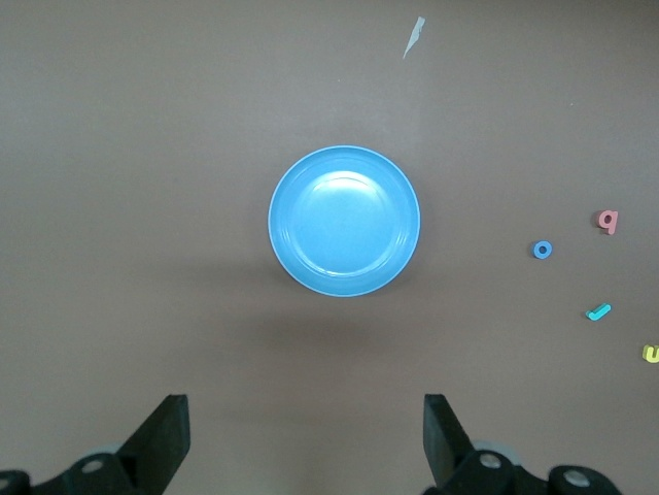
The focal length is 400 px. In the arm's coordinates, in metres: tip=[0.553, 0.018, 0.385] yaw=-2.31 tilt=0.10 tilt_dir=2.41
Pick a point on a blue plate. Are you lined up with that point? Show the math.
Blue plate: at (344, 219)
Where the gripper would land: (325, 245)
Error right in the image ≈ 0.026 m
Error up in the image ≈ 0.035 m
Image right, in the arm's axes = (cos(yaw), sin(yaw)) = (cos(-2.31), sin(-2.31)) = (-0.674, -0.739)
Image up, in the arm's axes = (-sin(yaw), cos(yaw)) = (0.739, -0.674)
Move = error right * image right + error up * image up = 0.026 * (-0.674, -0.739) + 0.035 * (0.739, -0.674) = (0.008, -0.043) m
Target = tip + move = (0.553, 0.018) + (0.008, -0.043) = (0.561, -0.025) m
Distance to move = sqrt(0.008^2 + (-0.043)^2) = 0.044 m
Lined up (within 0.02 m)? 0.044 >= 0.02, so no
